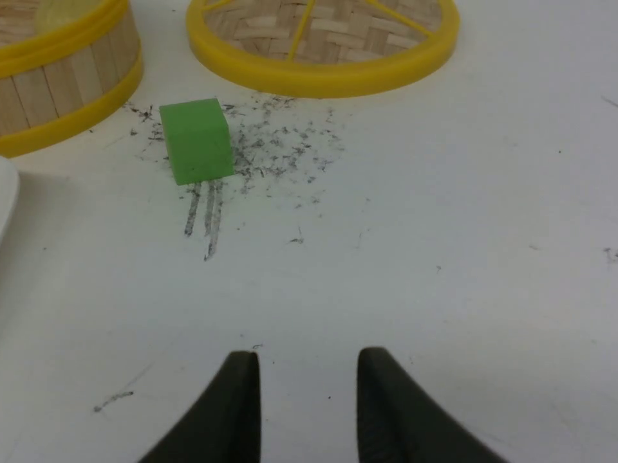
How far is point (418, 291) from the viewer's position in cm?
28.4

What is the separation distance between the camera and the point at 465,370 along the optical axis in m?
0.251

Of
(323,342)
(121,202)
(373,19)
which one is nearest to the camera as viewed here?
(323,342)

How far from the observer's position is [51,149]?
366mm

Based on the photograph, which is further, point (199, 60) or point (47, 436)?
point (199, 60)

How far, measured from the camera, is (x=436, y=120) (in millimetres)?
396

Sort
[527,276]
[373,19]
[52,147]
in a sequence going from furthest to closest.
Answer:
[373,19] → [52,147] → [527,276]

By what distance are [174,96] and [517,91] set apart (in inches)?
9.61

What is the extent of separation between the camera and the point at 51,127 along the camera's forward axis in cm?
35.9

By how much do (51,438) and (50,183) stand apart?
0.168 meters

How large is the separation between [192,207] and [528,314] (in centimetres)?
18.2

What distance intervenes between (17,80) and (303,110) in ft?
0.585

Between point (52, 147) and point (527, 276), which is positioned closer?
point (527, 276)

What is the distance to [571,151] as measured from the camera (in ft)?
1.218

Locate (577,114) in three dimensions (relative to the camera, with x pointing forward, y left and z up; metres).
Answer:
(0.404, -0.180, 0.079)

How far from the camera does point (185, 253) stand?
29.9cm

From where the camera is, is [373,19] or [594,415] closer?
[594,415]

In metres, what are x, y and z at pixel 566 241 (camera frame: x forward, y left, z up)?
(0.312, -0.134, -0.005)

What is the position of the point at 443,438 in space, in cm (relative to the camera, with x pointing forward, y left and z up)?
(8.2, -1.9, -2.9)

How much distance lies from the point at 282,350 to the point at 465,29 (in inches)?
14.03

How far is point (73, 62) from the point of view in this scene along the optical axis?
35.0 centimetres

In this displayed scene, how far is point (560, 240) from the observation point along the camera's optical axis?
312 millimetres

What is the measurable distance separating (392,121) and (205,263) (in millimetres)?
172
